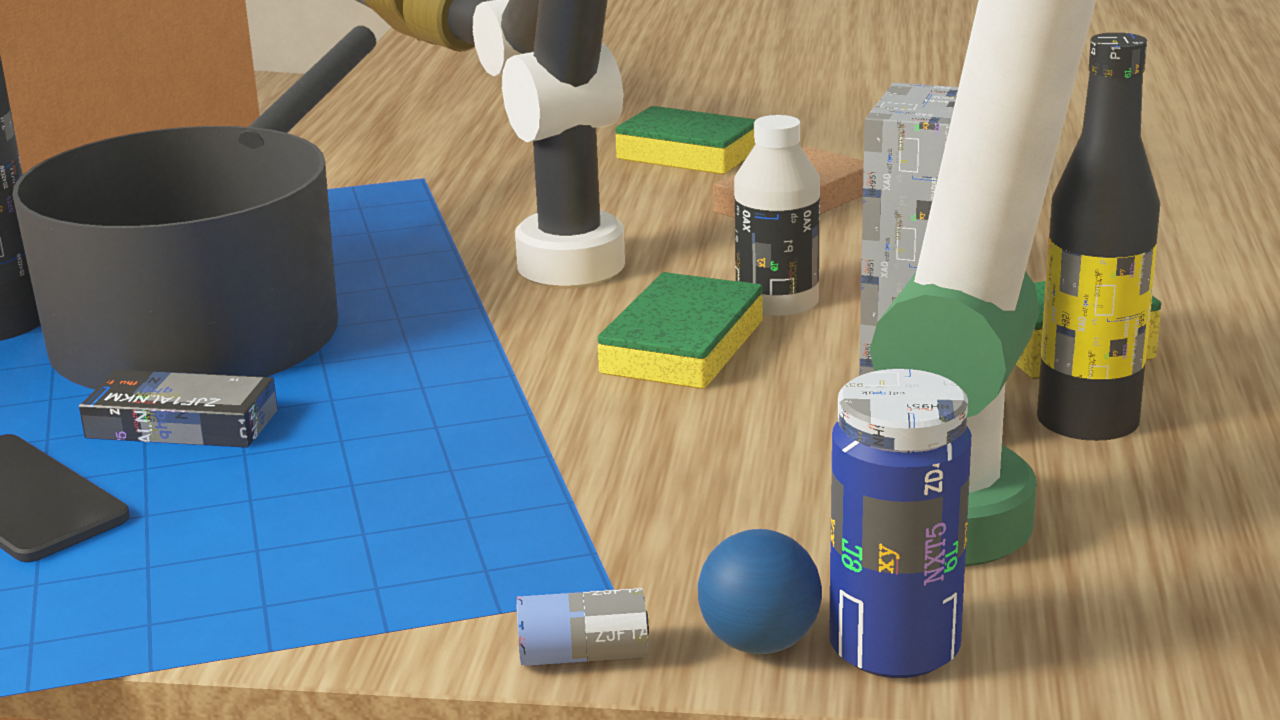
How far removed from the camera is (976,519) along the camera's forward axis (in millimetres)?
933

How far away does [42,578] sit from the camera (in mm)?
966

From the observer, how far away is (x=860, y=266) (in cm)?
132.1

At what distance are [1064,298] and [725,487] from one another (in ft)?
0.726

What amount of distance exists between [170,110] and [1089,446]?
1.508 m

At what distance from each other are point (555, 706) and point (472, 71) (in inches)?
41.74

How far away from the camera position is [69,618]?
93.0 centimetres

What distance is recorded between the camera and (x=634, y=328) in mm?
1168

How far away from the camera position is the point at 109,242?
111.6 cm

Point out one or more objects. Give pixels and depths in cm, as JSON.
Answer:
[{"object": "box", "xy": [179, 408], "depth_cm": 109.3}, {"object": "ball", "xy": [759, 591], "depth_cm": 84.9}]

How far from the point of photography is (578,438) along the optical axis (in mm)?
1092

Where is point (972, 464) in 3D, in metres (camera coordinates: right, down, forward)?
(0.171, 0.054, 0.941)

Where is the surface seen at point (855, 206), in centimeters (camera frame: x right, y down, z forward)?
(16.9, -12.0, 143.2)

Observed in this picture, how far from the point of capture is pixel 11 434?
1.101 meters

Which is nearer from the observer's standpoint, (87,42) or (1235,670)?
(1235,670)

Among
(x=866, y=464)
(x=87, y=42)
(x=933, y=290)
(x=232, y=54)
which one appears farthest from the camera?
(x=232, y=54)

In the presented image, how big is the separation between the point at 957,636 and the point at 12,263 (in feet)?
2.333

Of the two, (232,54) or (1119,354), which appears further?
(232,54)
